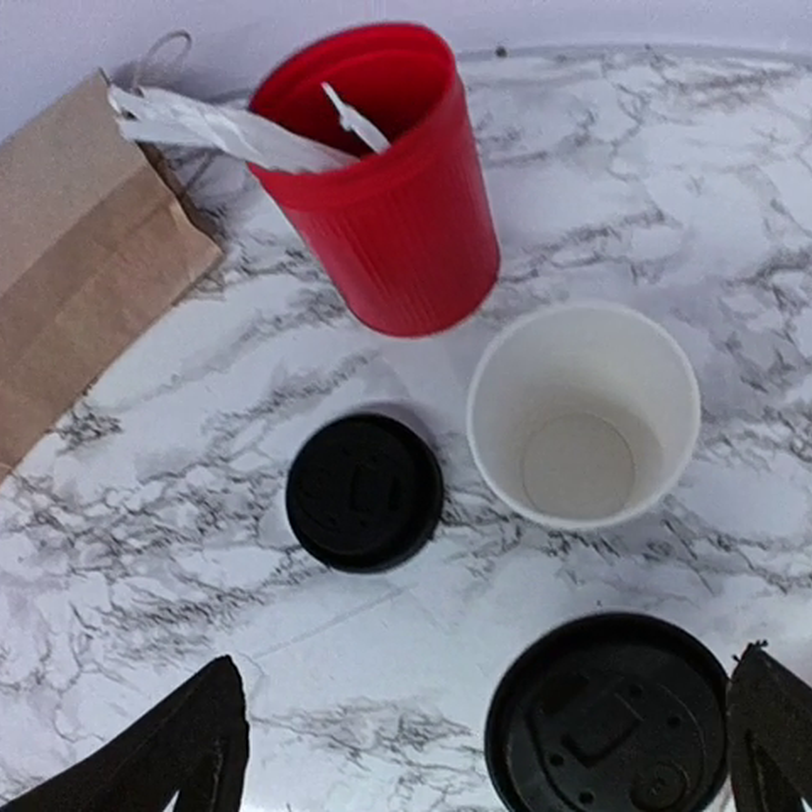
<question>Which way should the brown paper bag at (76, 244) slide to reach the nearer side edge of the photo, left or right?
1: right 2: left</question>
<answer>2: left</answer>
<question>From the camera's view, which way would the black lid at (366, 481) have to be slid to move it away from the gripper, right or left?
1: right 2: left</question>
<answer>2: left</answer>
